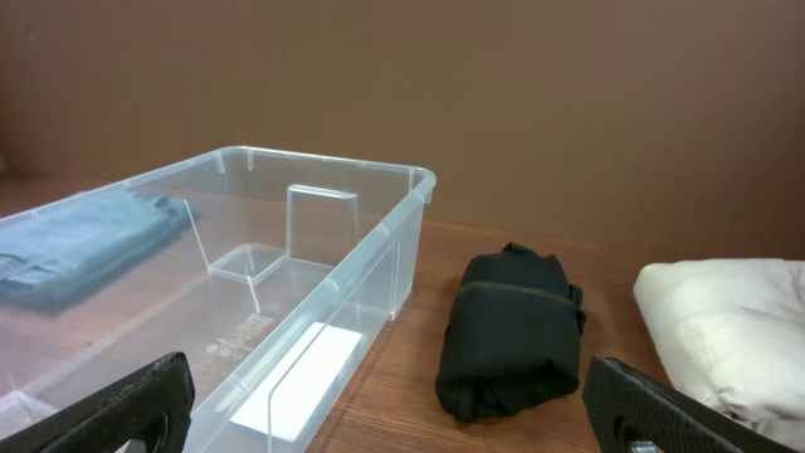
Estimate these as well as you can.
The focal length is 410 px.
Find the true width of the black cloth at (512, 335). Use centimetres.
Close to 10.6 cm.
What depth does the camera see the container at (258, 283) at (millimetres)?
Around 470 mm.
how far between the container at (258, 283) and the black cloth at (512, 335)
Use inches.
The distance is about 11.5 in.
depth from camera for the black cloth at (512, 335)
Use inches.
Roughly 12.5 in from the viewpoint.
